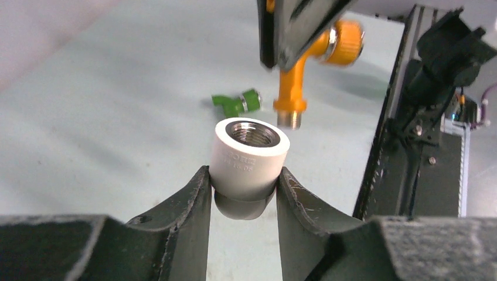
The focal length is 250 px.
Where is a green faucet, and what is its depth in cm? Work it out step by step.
Position in the image: (244, 103)
Endpoints: (222, 106), (260, 100)
Span in pixels = √((260 − 222)² + (106 − 100)²) = 38 px
Actual span ≈ 6.7 cm
Depth = focal length × actual span ÷ span in pixels = 250 × 6.7 ÷ 38 = 44.1 cm
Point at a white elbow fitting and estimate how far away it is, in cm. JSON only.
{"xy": [251, 169], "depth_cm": 11.3}
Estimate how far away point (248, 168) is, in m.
0.113
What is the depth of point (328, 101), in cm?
47.3
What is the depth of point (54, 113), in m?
0.479
